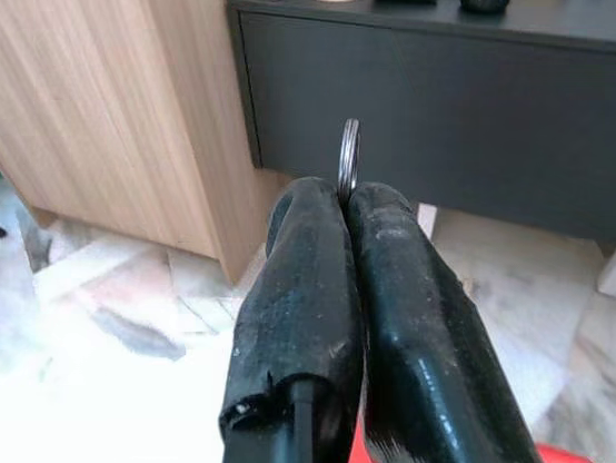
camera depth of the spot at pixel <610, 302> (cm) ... 89.6
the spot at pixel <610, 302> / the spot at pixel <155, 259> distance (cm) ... 99.0
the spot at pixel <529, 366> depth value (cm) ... 82.5
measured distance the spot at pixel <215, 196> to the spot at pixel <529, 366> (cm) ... 66.1
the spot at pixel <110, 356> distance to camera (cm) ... 90.6
